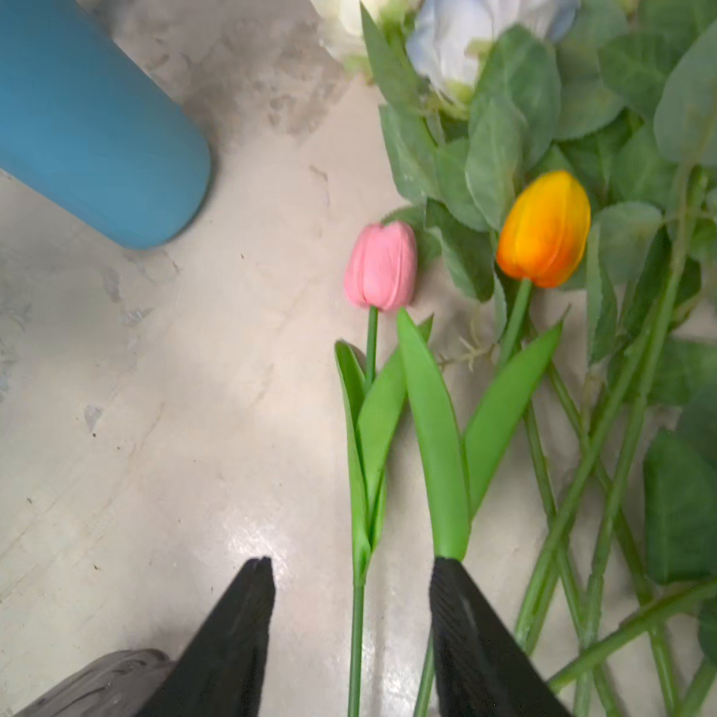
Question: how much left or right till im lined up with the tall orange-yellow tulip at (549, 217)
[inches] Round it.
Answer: right by 3 in

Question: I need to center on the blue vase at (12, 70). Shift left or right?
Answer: left

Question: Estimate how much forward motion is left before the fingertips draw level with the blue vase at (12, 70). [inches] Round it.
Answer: around 6 in

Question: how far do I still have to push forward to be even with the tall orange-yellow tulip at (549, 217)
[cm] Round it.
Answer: around 11 cm

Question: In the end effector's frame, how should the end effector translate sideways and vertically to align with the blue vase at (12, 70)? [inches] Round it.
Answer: left by 6 in, up by 5 in

